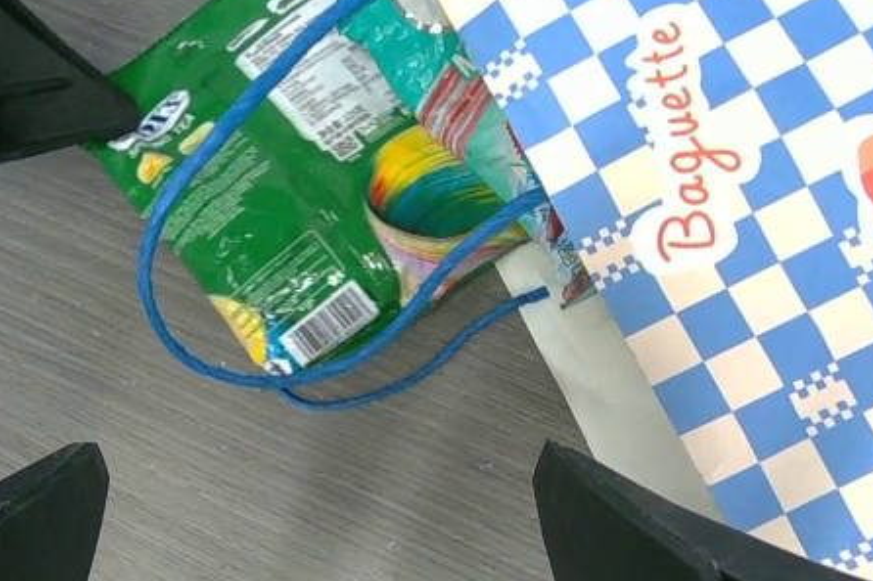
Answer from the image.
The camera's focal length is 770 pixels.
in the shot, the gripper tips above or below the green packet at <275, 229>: Below.
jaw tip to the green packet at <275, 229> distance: 17.2 centimetres.
